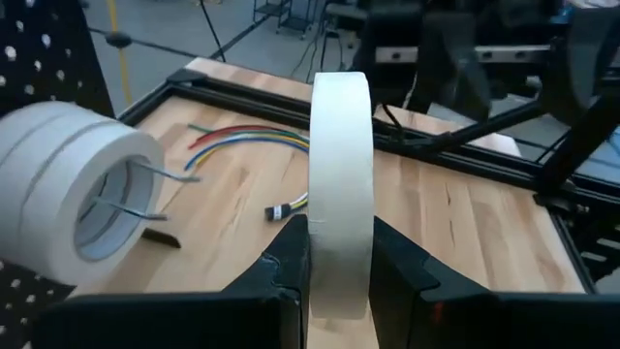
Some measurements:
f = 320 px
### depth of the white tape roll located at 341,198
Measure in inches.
Depth: 3.4in.

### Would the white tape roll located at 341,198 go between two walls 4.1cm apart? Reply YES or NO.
YES

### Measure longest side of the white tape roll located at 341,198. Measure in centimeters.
Maybe 8.2cm.

